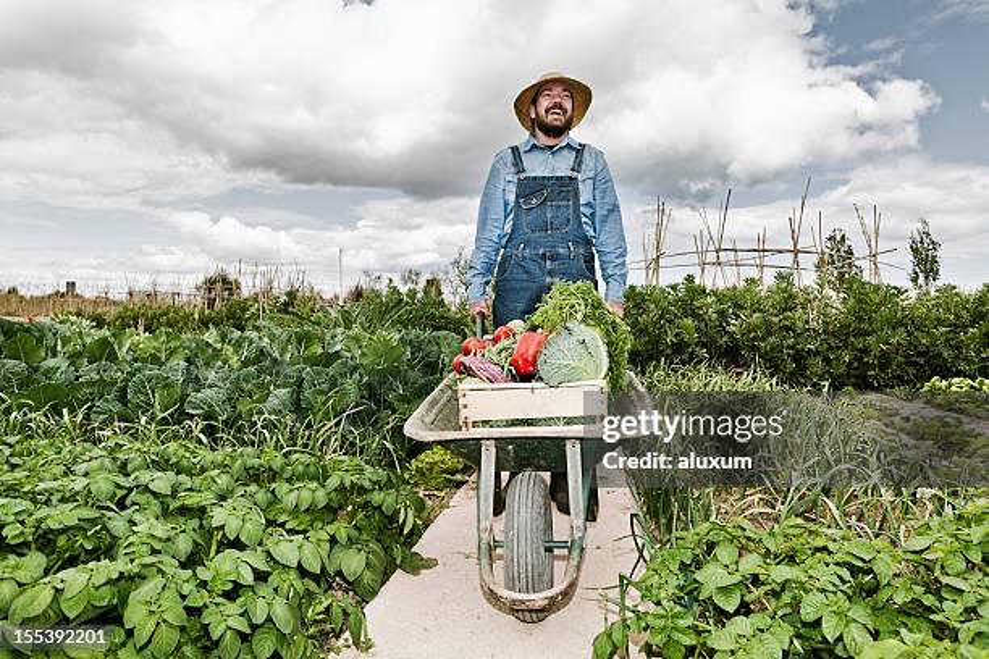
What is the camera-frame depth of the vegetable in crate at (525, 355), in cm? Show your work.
Edge pixels: (533, 330), (519, 378)
Physical span across the view ≈ 17.2 cm
Span in pixels = √((533 - 519)² + (378 - 330)²) = 50 px
Focal length ≈ 800 px
Distance = focal length · physical span / span in pixels = 800 · 17.2 / 50 = 275.2 cm
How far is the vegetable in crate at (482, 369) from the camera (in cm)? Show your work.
Edge pixels: (461, 360), (510, 380)
Physical span across the view ≈ 18.3 cm
Span in pixels = √((510 - 461)² + (380 - 360)²) = 53 px
Distance = focal length · physical span / span in pixels = 800 · 18.3 / 53 = 276.2 cm
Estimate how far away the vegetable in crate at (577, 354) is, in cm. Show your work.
Edge pixels: (537, 356), (608, 356)
Physical span across the view ≈ 24.3 cm
Span in pixels = 608 - 537 = 71 px
Distance = focal length · physical span / span in pixels = 800 · 24.3 / 71 = 273.8 cm
